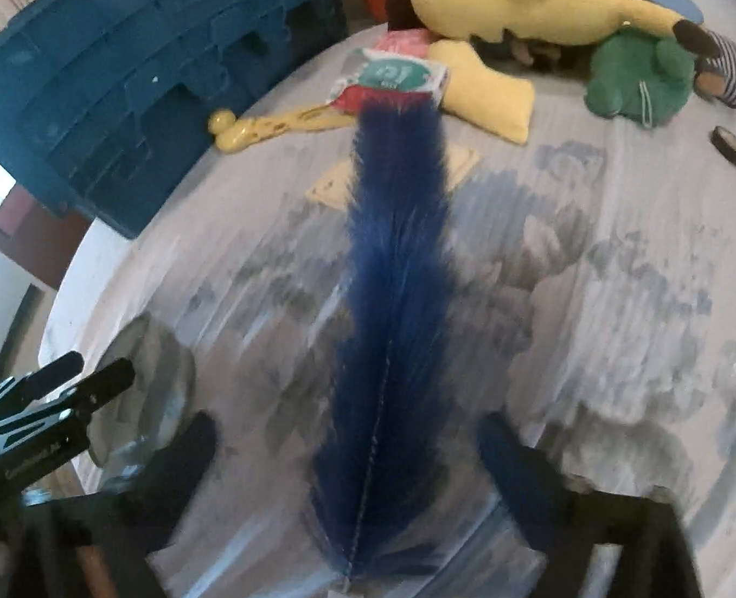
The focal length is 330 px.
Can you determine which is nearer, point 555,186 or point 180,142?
point 555,186

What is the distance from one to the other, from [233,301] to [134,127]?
0.657 ft

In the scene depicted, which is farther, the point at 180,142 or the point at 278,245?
the point at 180,142

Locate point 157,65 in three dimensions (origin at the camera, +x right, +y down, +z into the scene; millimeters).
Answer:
(-190, -224, 208)

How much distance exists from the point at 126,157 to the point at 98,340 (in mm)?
187

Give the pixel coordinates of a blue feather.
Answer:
(393, 296)

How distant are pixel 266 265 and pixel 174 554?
21.9 cm

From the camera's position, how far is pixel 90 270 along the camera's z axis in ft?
1.112

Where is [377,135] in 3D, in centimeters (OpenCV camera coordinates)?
(0.8, -12.2, 22.8)

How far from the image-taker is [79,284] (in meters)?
0.337

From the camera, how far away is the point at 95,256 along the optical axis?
0.354m

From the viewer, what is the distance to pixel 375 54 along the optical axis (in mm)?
252

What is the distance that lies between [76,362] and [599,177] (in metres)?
0.422

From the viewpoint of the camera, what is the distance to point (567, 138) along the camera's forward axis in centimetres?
22.4

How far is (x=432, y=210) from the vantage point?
0.654 ft

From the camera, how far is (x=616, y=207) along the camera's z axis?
18.2cm

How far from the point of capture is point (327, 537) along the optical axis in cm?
13.2

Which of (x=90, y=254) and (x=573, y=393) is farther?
(x=90, y=254)
